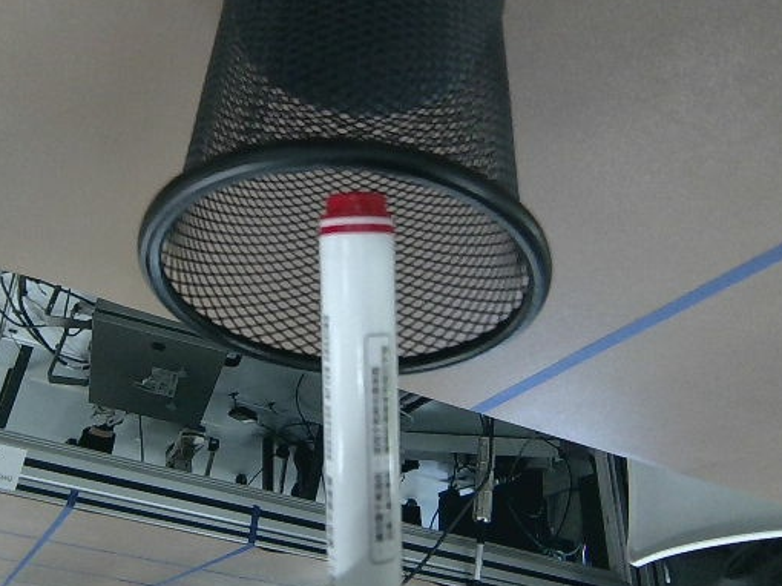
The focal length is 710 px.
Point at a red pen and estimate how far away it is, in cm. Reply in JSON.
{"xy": [359, 405], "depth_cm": 13.6}
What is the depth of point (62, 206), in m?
0.34
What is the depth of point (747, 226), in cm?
29.7
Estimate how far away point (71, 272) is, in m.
0.39
